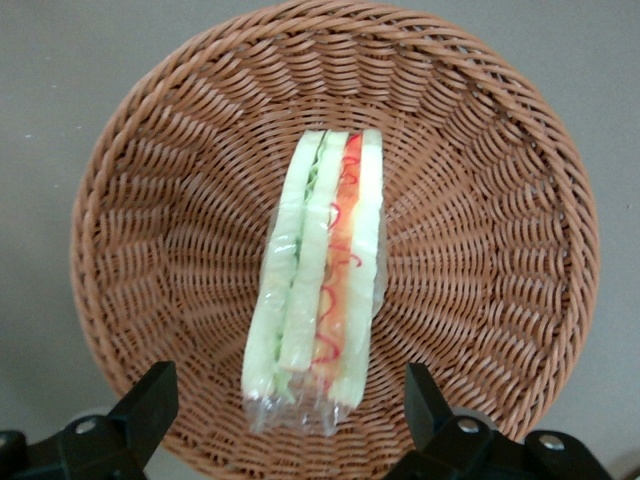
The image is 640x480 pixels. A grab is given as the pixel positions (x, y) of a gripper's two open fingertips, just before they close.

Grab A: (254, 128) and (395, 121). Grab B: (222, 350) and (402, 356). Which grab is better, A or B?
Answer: B

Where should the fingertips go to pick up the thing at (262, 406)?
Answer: [[224, 332], [409, 337]]

